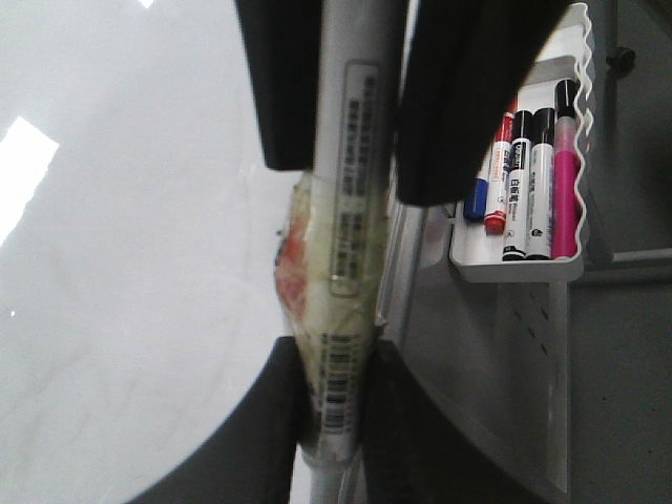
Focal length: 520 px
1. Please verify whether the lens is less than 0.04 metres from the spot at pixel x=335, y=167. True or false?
false
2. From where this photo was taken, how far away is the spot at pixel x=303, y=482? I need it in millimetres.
about 166 millimetres
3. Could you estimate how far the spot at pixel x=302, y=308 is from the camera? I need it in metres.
about 0.097 metres
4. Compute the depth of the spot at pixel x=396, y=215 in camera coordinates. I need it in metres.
about 0.224 metres
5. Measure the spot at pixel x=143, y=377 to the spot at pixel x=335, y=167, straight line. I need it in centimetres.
about 12.1 centimetres
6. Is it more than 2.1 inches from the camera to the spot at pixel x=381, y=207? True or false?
true
